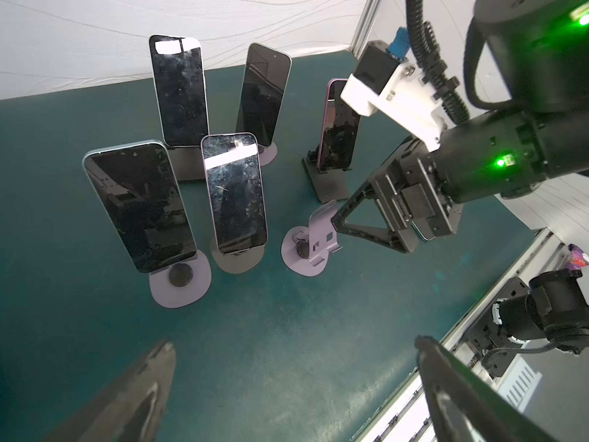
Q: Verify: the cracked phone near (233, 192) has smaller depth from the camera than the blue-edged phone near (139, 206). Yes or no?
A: No.
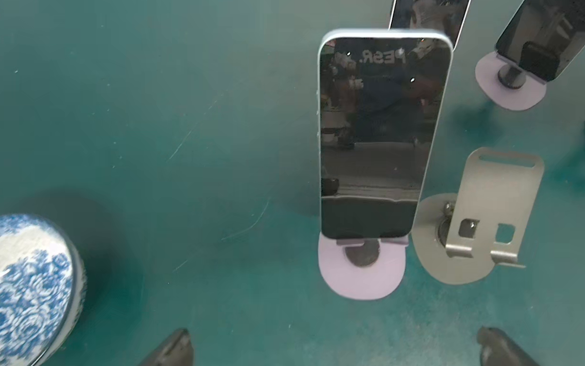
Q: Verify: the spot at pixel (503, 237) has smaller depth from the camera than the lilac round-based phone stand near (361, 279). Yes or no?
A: Yes.
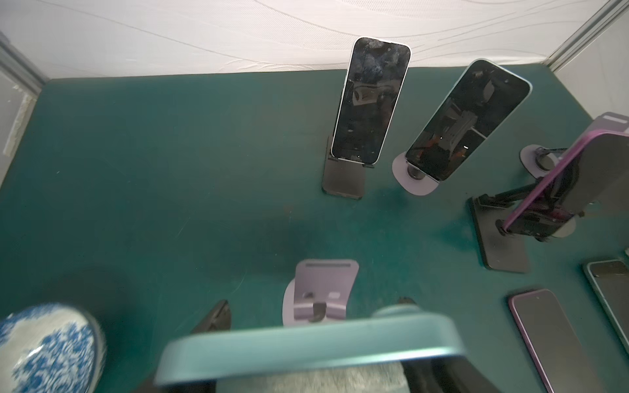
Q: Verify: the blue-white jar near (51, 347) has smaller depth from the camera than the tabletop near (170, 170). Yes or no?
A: Yes.
